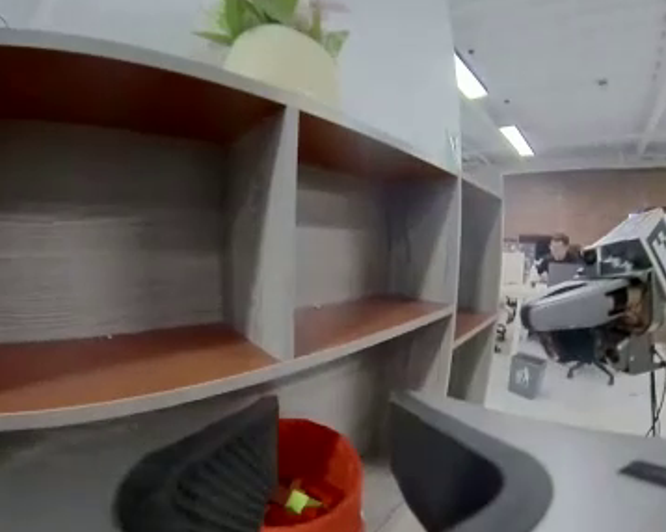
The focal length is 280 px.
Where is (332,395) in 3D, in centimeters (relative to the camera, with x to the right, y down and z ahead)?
(-0.1, 21.6, 44.3)

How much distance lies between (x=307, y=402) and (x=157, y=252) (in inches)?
12.09

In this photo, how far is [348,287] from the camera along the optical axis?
1.476 ft

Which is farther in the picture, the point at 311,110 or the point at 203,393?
the point at 311,110

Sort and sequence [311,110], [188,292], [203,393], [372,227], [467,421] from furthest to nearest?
1. [372,227]
2. [188,292]
3. [311,110]
4. [203,393]
5. [467,421]

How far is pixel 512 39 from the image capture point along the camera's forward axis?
5.752 feet

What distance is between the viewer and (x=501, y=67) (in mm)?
2192

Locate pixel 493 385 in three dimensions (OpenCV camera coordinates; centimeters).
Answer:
(131.4, 98.3, 202.9)

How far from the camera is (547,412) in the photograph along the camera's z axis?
62.01 inches

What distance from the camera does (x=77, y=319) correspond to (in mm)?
204

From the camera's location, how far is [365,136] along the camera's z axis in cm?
26.2

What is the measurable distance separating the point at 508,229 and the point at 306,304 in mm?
4638

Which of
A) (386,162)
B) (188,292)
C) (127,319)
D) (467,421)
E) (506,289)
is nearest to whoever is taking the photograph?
(467,421)

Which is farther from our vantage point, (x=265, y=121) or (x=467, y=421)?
(x=265, y=121)

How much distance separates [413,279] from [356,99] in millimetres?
320

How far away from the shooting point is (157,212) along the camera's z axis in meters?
0.253

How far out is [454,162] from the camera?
514 millimetres

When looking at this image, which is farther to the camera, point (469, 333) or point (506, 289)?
point (506, 289)

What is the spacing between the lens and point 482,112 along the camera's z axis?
3.103m

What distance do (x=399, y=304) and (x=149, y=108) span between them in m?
0.401

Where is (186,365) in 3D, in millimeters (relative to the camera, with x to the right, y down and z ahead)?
(-112, 78, 195)

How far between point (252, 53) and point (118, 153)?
0.157 m

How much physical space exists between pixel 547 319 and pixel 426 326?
256mm
